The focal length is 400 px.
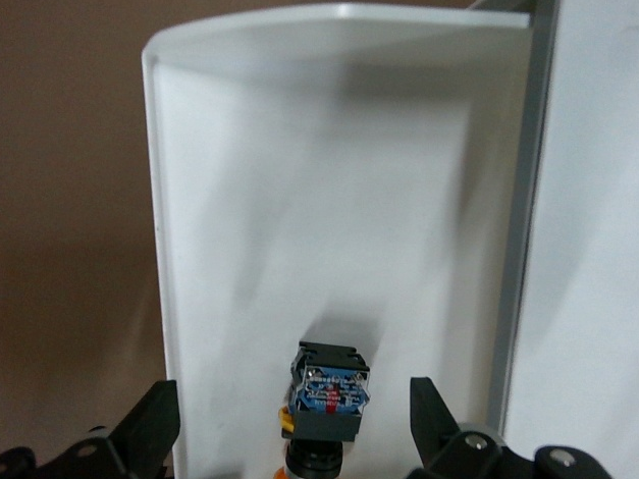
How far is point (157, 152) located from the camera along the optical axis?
209 millimetres

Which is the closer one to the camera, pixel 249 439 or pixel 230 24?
pixel 230 24

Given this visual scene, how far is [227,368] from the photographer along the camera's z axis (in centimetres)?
24.8

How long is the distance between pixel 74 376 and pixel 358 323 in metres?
0.301

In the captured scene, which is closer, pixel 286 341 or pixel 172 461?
pixel 286 341

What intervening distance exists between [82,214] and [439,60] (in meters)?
0.323

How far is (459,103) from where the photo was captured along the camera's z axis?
0.753 feet

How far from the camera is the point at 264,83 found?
215 mm

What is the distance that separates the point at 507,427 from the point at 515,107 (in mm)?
164

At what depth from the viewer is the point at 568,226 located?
0.157 m

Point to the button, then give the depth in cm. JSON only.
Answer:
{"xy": [328, 393], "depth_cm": 23.1}

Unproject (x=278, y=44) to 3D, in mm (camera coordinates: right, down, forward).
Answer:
(-19, -90, 181)

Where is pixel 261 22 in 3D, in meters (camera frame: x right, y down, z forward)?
(-0.023, -0.087, 0.159)

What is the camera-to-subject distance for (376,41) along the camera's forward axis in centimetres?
17.6

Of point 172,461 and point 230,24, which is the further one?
point 172,461

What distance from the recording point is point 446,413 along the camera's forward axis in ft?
0.395

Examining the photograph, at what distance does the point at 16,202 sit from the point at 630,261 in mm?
445

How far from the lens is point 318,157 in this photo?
0.228 meters
